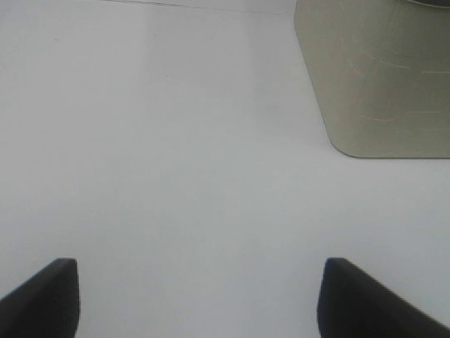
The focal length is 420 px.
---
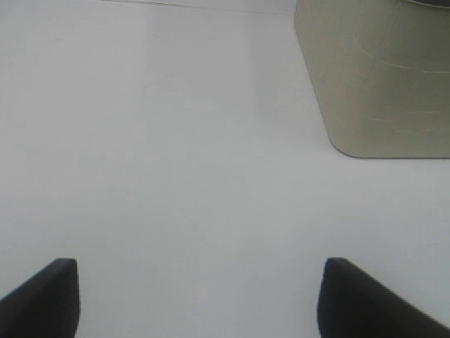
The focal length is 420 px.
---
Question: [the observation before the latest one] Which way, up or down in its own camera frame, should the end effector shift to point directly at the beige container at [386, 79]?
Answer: up

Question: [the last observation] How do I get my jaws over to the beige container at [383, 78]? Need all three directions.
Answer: 17.1 cm right, 2.4 cm up, 28.0 cm forward

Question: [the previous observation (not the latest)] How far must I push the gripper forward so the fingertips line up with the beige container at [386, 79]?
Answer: 27.9 cm

